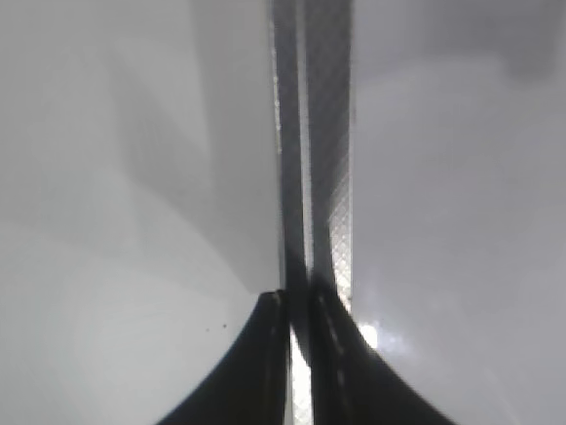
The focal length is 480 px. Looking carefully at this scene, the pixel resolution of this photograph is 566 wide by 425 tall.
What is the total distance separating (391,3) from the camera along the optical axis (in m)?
0.097

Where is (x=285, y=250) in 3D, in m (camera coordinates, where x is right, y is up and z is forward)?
(0.001, -0.009, 0.119)

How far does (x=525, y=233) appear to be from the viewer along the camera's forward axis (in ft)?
0.401

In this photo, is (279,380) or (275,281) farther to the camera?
(275,281)

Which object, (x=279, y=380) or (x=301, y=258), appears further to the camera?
(x=301, y=258)

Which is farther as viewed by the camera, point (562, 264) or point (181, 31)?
point (562, 264)

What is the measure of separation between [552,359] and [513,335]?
16mm

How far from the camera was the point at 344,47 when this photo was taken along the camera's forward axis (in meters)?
0.099

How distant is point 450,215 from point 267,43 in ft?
0.199

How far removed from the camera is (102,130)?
10.7cm

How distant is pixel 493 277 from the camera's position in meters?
0.128

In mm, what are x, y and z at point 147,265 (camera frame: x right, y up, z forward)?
(-34, -13, 122)

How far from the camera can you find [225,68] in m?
0.102

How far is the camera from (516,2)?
99 mm

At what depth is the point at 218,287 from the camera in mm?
125

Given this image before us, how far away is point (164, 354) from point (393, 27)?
0.332ft

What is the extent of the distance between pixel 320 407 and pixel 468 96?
0.239 feet

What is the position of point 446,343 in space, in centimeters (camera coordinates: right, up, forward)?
(4.6, -3.7, 13.5)

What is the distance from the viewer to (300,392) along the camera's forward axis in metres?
0.138

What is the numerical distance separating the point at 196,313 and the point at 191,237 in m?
0.023

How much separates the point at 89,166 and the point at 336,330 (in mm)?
66
